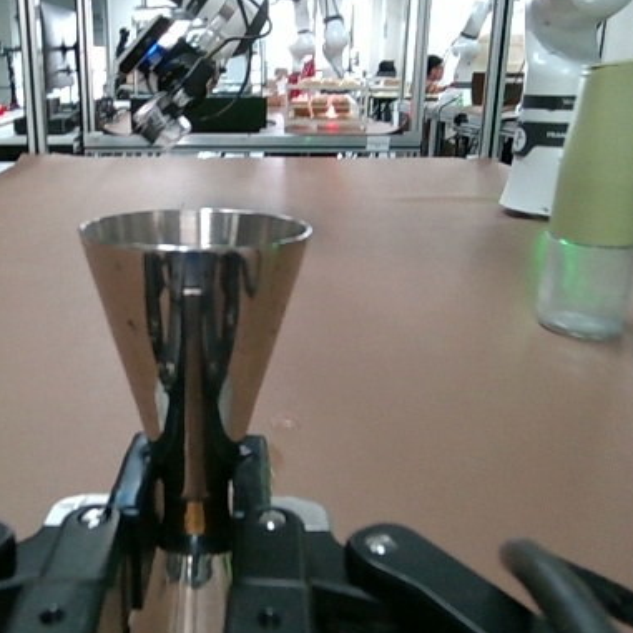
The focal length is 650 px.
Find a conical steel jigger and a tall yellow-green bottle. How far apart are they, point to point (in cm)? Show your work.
Conical steel jigger: pixel (193, 284), depth ≈ 11.1 cm
Tall yellow-green bottle: pixel (595, 218), depth ≈ 53.5 cm
Difference in the image plane ≈ 30.8 cm
Depth difference = 53.5 - 11.1 = 42.4 cm
Straight-line distance = √(difference in the image plane² + depth difference²) = √(30.8² + 42.4²) = 52.4 cm
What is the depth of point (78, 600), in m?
0.089
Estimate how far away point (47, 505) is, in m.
0.342
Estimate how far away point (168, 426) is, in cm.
12.5
